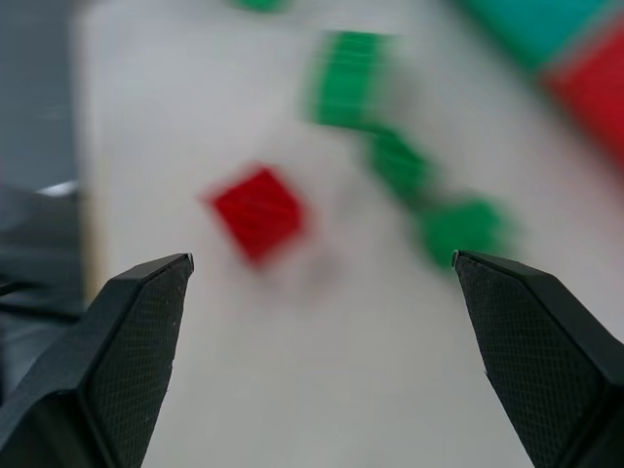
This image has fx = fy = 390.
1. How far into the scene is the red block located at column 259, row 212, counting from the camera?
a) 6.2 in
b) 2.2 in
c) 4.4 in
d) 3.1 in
a
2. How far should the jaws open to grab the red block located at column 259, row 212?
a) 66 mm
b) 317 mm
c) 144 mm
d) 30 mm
d
